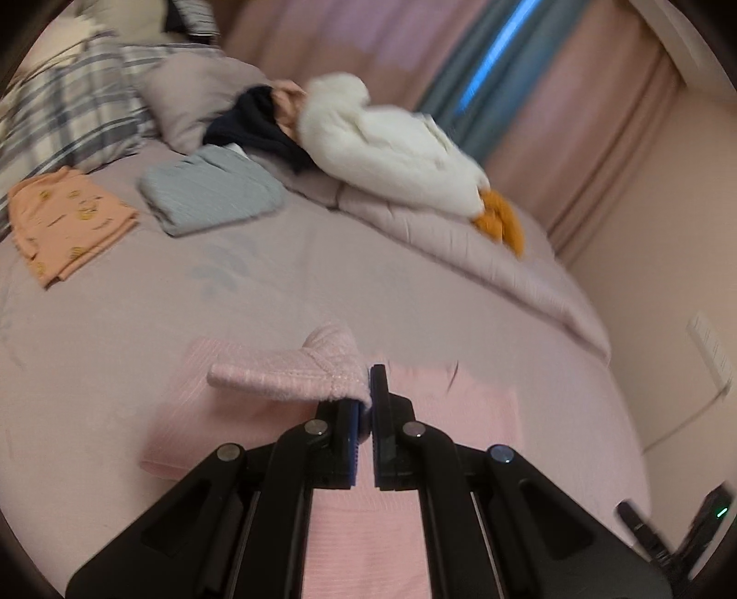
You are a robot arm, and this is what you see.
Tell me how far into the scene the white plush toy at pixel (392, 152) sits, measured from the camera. Looking through the camera, the white plush toy at pixel (392, 152) is about 462 millimetres away.
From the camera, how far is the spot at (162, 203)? The spot at (162, 203) is at a depth of 299 millimetres.
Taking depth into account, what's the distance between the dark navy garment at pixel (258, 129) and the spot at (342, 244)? A string stretched from the dark navy garment at pixel (258, 129) to the spot at (342, 244) would measure 291 millimetres.
